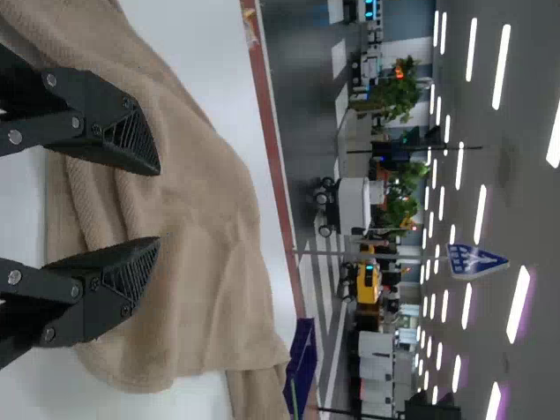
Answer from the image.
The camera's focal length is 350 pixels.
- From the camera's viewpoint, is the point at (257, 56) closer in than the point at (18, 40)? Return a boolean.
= False
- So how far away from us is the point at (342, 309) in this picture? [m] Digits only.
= 7.34
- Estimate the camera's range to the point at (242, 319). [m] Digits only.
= 0.46
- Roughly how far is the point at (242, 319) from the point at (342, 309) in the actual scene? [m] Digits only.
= 7.28
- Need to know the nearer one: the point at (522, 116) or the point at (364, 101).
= point at (522, 116)
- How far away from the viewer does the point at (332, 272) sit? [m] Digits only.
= 6.23
